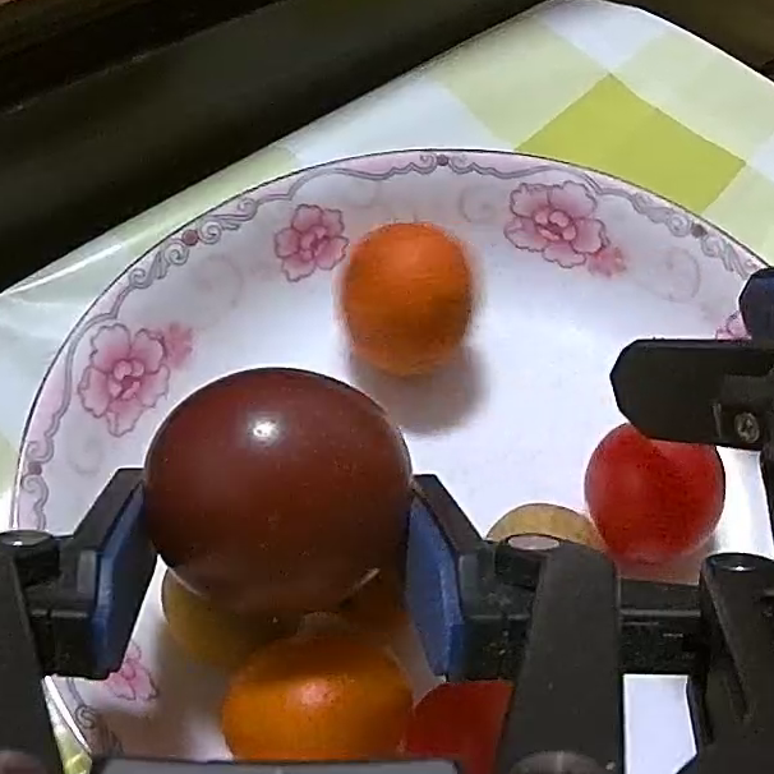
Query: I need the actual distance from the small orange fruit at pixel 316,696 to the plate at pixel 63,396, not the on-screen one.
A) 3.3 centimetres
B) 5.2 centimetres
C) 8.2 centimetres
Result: C) 8.2 centimetres
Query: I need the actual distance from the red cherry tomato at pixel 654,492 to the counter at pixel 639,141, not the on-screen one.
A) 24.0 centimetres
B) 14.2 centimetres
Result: B) 14.2 centimetres
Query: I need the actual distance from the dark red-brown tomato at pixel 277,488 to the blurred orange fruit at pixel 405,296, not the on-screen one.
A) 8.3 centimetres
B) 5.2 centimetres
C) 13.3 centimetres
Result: A) 8.3 centimetres
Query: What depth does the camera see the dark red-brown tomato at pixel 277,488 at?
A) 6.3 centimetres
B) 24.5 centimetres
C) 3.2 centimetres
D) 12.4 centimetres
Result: D) 12.4 centimetres
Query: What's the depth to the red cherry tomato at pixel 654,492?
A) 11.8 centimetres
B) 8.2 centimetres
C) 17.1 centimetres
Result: C) 17.1 centimetres
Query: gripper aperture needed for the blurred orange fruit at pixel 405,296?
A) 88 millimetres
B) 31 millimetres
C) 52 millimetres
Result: B) 31 millimetres
